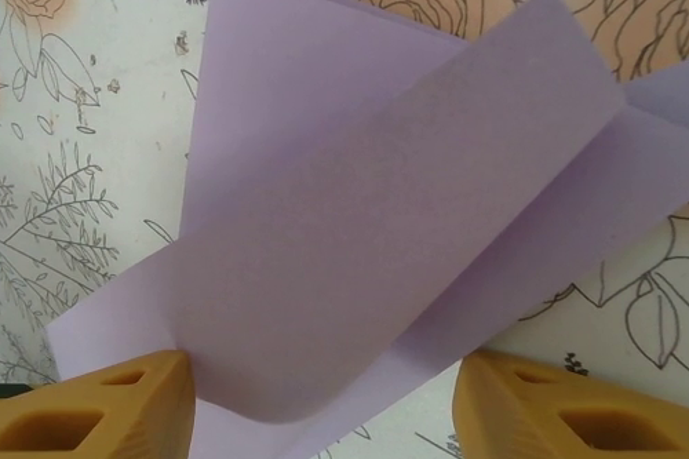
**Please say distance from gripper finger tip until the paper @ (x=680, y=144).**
0.064 m

